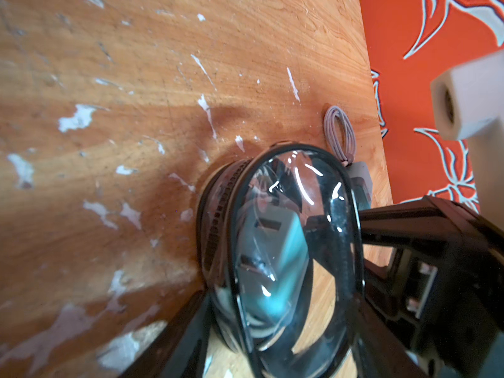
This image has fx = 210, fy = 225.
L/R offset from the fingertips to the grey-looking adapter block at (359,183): right 8.8cm
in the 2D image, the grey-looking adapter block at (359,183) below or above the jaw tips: above
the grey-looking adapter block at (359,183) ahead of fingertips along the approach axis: 14.7cm
